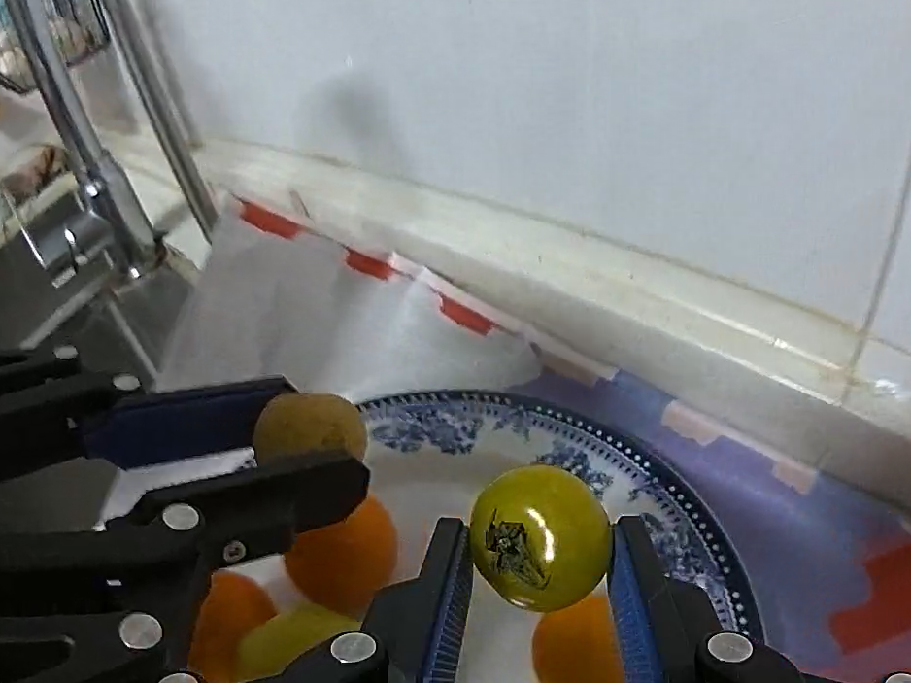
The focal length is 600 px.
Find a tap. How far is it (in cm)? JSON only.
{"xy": [64, 93], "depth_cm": 29.3}
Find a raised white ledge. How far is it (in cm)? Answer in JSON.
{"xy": [724, 306], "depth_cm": 19.7}
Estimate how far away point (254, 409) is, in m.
0.145
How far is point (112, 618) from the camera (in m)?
0.069
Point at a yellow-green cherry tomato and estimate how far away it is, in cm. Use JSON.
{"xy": [542, 552], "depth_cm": 10.7}
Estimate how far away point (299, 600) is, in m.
0.188
